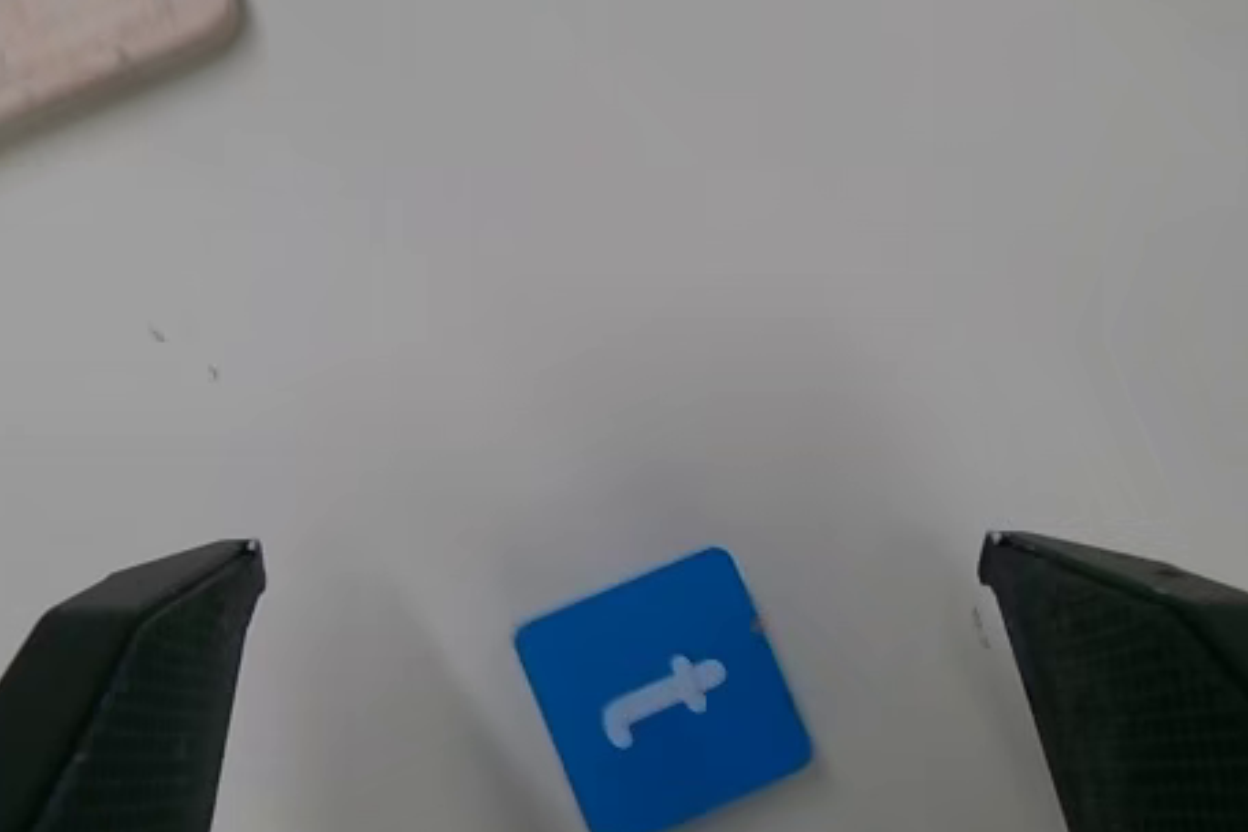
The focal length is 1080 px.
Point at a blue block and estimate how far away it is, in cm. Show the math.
Pixel: (674, 721)
Edges: (616, 588), (710, 809)
Size in the image = sqrt((710 - 616)^2 + (809 - 588)^2) = 240 px
Actual size: about 2.6 cm
Distance from the camera = focal length * actual size / size in the image = 1080 * 2.6 / 240 = 11.7 cm
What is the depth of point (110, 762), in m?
0.07
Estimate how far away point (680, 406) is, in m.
0.13
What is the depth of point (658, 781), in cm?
11.7
